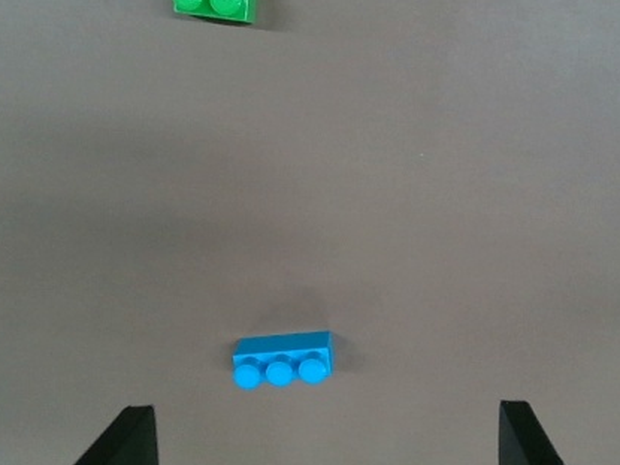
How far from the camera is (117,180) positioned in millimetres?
587

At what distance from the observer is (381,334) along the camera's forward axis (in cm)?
61.0

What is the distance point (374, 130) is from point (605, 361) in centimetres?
34.7

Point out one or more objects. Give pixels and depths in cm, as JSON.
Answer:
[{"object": "blue three-stud brick", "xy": [284, 362], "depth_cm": 58.5}]

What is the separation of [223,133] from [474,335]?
1.075 feet

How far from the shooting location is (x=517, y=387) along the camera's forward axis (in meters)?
0.613

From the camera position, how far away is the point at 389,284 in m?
0.592

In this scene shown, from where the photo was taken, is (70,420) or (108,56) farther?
(70,420)

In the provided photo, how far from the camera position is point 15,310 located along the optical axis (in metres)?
0.641

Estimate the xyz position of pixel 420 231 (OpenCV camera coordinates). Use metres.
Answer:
(0.111, -0.002, 0.571)

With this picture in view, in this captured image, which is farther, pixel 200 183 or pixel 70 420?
pixel 70 420

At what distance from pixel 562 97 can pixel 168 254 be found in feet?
1.369

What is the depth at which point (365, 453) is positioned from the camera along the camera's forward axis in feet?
2.152

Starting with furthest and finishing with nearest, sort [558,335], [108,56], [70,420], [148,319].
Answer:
[70,420]
[148,319]
[558,335]
[108,56]

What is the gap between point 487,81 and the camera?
1.709ft

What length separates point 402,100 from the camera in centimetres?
53.5

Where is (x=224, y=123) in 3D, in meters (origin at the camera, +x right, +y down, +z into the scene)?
(-0.080, -0.105, 0.559)

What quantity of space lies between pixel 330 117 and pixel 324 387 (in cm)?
29.0
